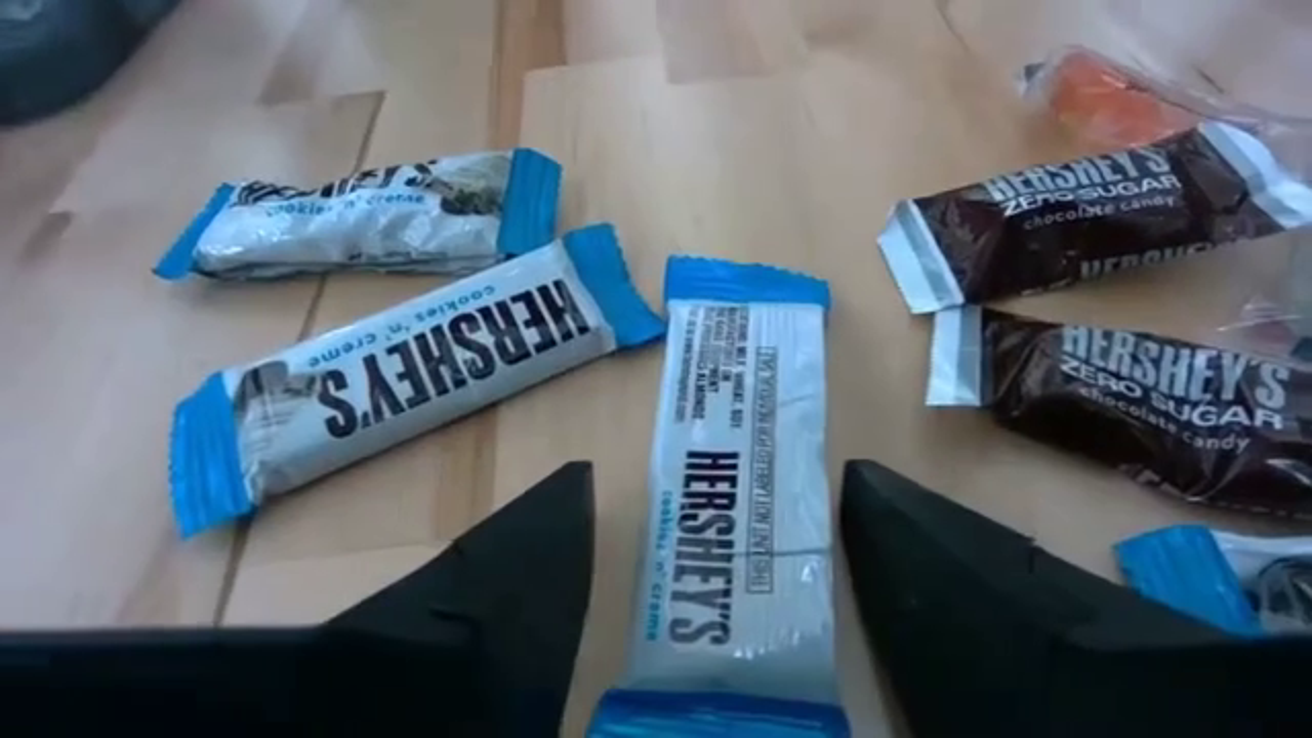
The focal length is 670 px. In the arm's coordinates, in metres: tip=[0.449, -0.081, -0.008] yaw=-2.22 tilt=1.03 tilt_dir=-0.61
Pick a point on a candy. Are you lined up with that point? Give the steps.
Candy: at (290, 417)
Spot straight below the gripper: (723, 491)
Gap right in the picture ≈ -0.076 m
Gap up in the picture ≈ 0.015 m
Picture right, in the arm's axes = (cos(yaw), sin(yaw)) = (cos(-2.22), sin(-2.22)) = (-0.605, -0.797)
Picture up, in the arm's axes = (-sin(yaw), cos(yaw)) = (0.797, -0.605)
Move = gap right × picture right + gap up × picture up = -0.076 × (-0.605, -0.797) + 0.015 × (0.797, -0.605) = (0.058, 0.051) m
Target = tip + move = (0.449, -0.081) + (0.058, 0.051) = (0.507, -0.030) m
Length of the move = √(0.058² + 0.051²) = 0.077 m
Lined up (within 0.02 m)? 0.077 ≥ 0.02, so no
